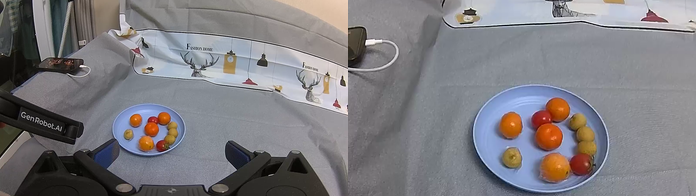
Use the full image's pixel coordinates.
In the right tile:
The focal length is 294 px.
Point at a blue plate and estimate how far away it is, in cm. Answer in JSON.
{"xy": [486, 143], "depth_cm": 41.4}
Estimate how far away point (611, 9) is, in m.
0.644
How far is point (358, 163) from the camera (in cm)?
30.7
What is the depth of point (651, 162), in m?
0.383
